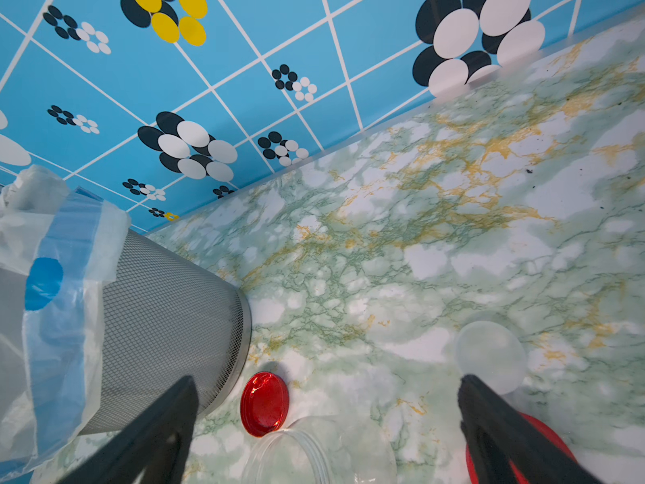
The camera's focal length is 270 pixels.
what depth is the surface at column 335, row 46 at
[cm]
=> 36.5 centimeters
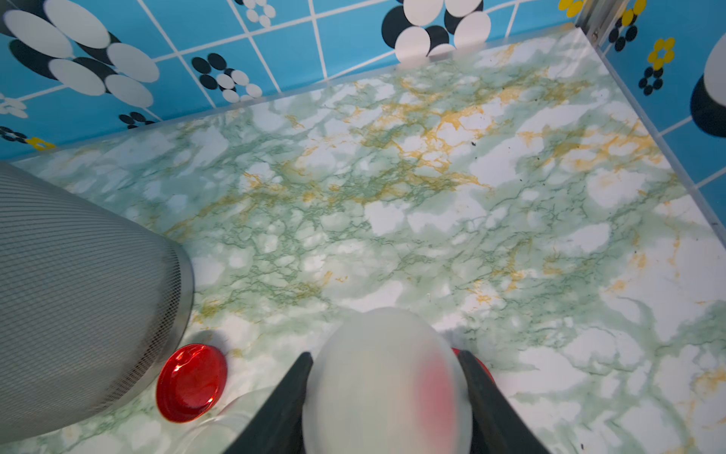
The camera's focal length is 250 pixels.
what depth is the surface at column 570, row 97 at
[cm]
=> 33.0 centimeters
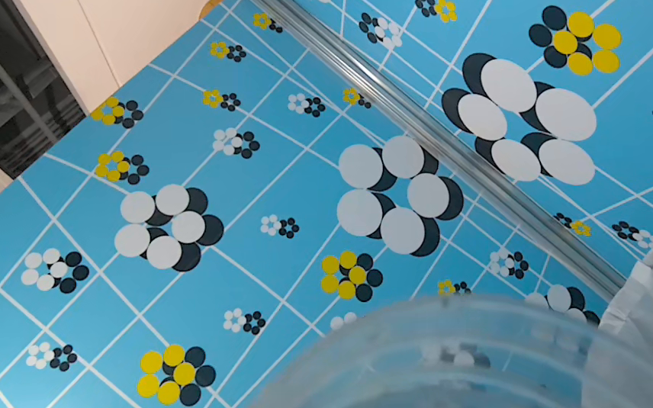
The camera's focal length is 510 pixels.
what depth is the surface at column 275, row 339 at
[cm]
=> 78.2 centimeters
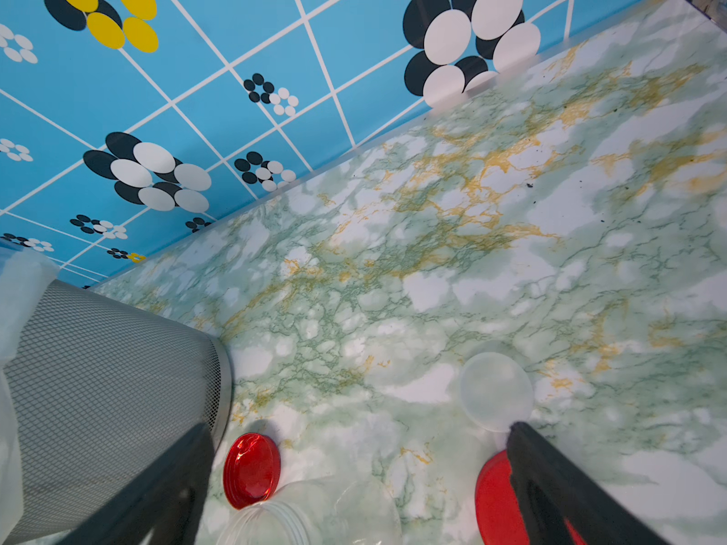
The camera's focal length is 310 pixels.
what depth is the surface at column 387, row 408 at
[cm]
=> 28.4 centimeters
